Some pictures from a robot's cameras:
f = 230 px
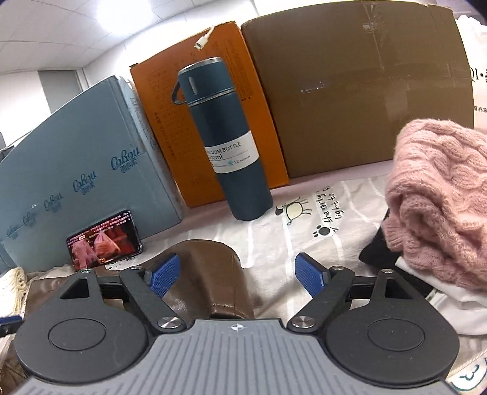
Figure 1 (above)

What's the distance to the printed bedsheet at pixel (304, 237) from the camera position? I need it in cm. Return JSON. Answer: {"answer_cm": 24.1}
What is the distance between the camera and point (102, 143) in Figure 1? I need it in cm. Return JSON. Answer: {"answer_cm": 29.9}
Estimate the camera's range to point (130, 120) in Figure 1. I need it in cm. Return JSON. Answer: {"answer_cm": 29.8}
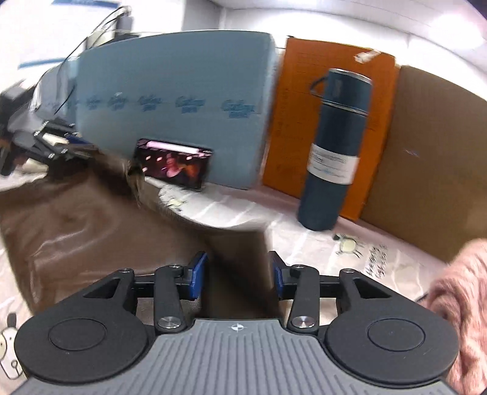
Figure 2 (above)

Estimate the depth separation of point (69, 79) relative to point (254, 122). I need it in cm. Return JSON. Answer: {"answer_cm": 9.0}
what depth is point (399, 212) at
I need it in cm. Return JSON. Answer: {"answer_cm": 30.2}
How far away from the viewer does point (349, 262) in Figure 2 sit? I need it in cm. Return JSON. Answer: {"answer_cm": 24.4}
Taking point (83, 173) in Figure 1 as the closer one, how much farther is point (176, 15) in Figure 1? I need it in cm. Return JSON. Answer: {"answer_cm": 237.5}
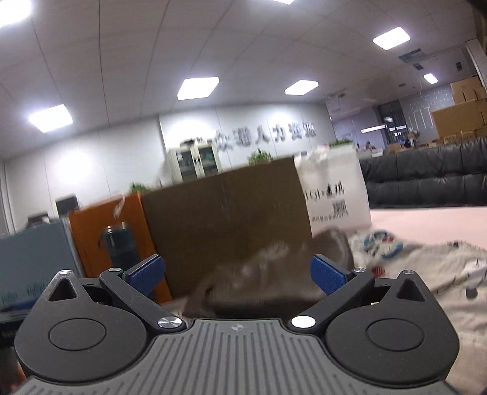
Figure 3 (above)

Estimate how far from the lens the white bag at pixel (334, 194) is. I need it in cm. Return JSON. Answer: {"answer_cm": 66.1}
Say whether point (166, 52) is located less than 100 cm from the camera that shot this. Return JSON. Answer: {"answer": false}
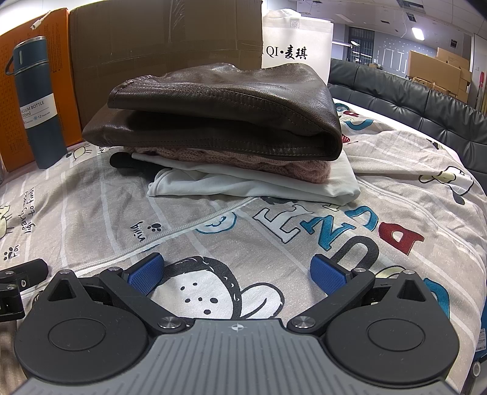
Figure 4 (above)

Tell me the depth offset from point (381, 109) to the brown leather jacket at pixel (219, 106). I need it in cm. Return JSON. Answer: {"answer_cm": -103.8}
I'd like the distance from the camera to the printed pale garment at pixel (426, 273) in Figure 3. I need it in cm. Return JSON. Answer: {"answer_cm": 25.0}
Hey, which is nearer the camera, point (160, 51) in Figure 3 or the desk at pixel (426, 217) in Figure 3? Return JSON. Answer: {"answer": "desk at pixel (426, 217) in Figure 3"}
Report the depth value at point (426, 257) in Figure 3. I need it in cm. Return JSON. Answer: {"answer_cm": 27.4}
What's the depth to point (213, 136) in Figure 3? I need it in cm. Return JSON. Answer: {"answer_cm": 414.1}
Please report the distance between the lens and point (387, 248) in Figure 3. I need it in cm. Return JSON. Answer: {"answer_cm": 39.1}
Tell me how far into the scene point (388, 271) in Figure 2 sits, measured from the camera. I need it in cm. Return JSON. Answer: {"answer_cm": 23.2}
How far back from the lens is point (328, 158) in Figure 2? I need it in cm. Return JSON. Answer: {"answer_cm": 26.8}
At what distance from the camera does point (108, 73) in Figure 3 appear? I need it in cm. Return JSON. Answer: {"answer_cm": 201.9}
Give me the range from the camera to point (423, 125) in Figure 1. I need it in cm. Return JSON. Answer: {"answer_cm": 13.0}
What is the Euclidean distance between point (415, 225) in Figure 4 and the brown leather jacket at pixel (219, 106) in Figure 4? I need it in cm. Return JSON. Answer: {"answer_cm": 19.1}
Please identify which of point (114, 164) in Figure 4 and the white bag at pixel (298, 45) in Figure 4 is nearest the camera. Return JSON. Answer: {"answer": "point (114, 164) in Figure 4"}
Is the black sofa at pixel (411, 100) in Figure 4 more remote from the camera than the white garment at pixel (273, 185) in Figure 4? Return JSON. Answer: {"answer": true}
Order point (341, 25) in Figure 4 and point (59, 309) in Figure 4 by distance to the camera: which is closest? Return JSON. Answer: {"answer": "point (59, 309) in Figure 4"}
